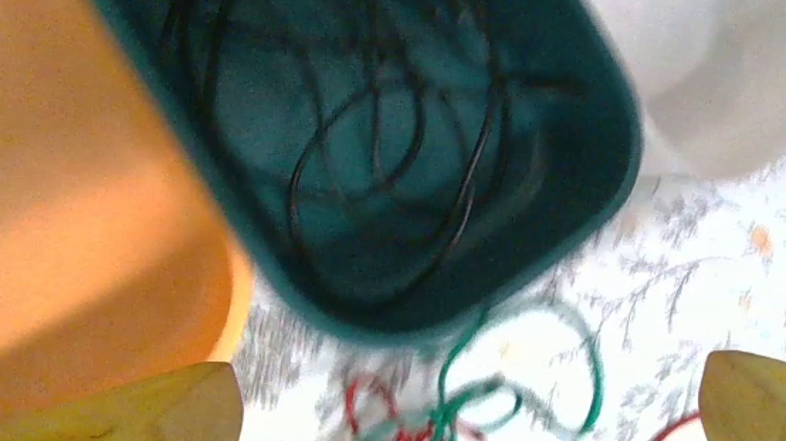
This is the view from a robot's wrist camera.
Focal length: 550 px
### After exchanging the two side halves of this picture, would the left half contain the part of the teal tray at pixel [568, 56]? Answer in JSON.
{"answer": "yes"}

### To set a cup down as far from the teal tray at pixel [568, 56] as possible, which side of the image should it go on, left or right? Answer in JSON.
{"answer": "left"}

